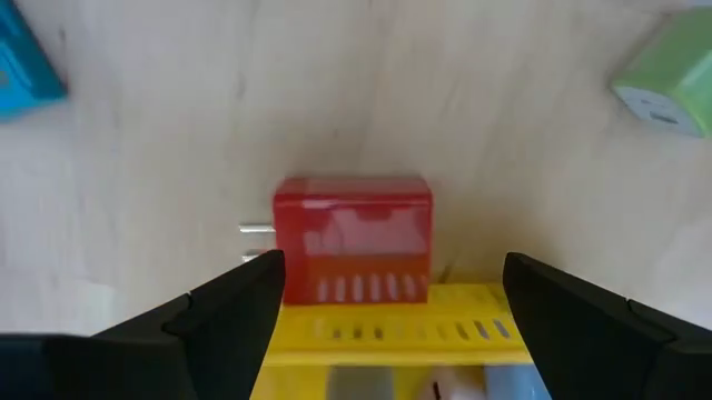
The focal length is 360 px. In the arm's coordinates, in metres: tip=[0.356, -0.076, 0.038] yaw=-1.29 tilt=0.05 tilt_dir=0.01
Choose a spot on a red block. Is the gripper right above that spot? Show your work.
Red block: pixel (353, 240)
Spot straight below the gripper: (387, 241)
Offset right in the image ~ -0.011 m
Offset up in the image ~ 0.000 m
Image right, in the arm's axes = (cos(yaw), sin(yaw)) = (cos(-1.29), sin(-1.29)) = (0.277, -0.961)
Image up, in the arm's axes = (-sin(yaw), cos(yaw)) = (0.961, 0.277)
Move = offset right * image right + offset up * image up = -0.011 * (0.277, -0.961) + 0.000 * (0.961, 0.277) = (-0.003, 0.011) m
New position = tip + move = (0.356, -0.076) + (-0.003, 0.011) = (0.353, -0.065) m
Distance to move = sqrt((-0.003)**2 + 0.011**2) = 0.011 m
Lined up (within 0.02 m)? 0.011 < 0.02, so yes
